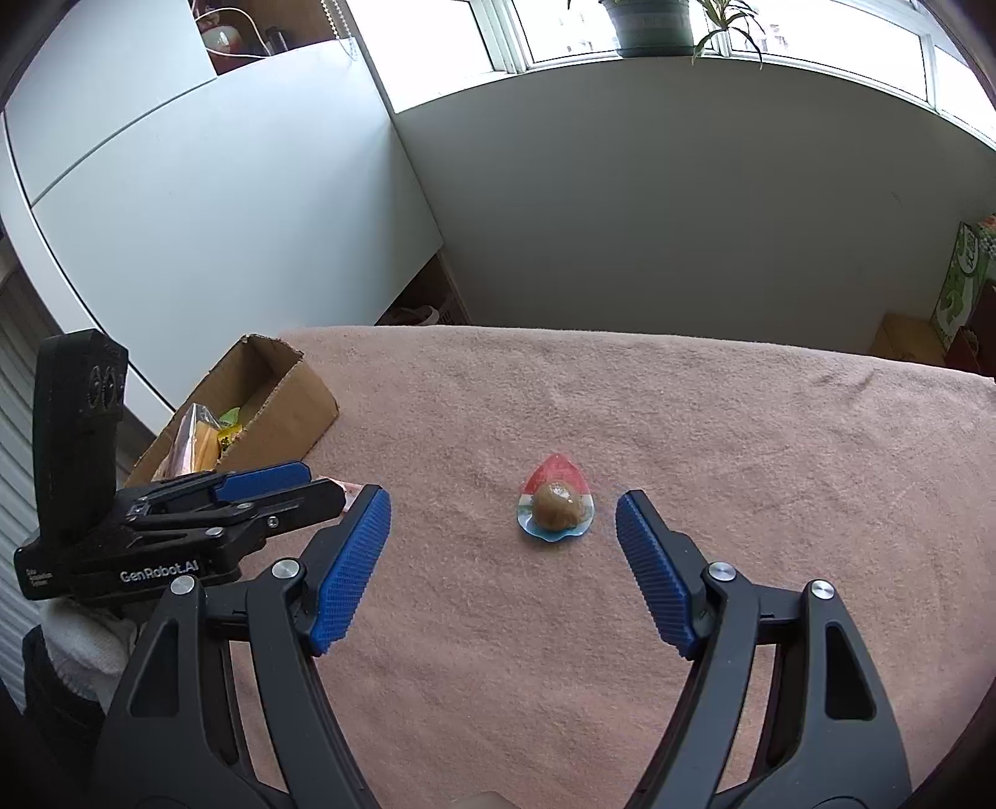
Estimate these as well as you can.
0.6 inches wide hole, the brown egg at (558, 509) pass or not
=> nope
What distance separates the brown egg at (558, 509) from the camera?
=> approximately 18.2 centimeters
